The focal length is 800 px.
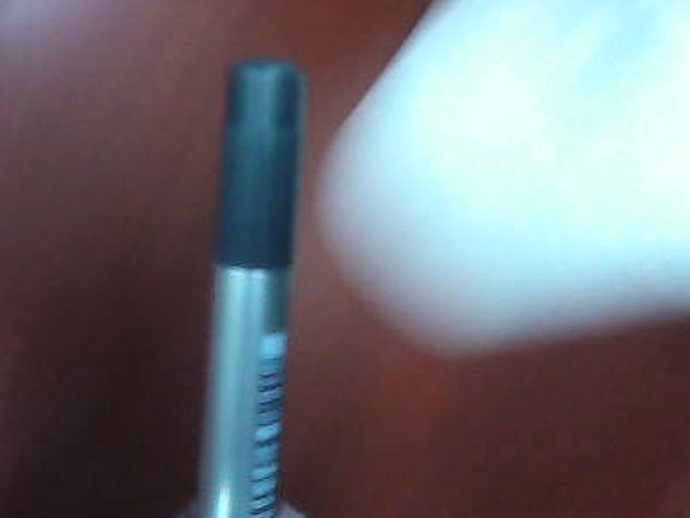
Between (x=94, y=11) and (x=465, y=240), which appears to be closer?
(x=94, y=11)

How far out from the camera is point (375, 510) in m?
0.213

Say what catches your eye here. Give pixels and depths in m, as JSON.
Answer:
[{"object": "black marker-like pen", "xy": [247, 339], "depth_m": 0.090}]

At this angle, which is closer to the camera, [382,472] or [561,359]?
[382,472]

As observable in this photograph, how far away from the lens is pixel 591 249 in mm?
248

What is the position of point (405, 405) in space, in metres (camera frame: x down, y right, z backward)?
(0.039, 0.016, -0.219)

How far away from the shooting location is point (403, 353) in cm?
22.0

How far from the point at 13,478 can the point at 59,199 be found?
0.208 ft

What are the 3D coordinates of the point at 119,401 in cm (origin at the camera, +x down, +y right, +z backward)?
(3.4, -5.3, -18.8)

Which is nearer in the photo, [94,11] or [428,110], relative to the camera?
[94,11]

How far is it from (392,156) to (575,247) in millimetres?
65

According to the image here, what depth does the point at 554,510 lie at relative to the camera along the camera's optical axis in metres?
0.237

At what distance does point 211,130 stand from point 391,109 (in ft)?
0.171

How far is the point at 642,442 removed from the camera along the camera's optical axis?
0.252 m

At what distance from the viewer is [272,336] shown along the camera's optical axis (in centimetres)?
9.1

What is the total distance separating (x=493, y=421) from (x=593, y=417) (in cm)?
3.5

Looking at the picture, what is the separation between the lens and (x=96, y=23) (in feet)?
0.623

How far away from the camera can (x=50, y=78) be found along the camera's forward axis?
0.185 m
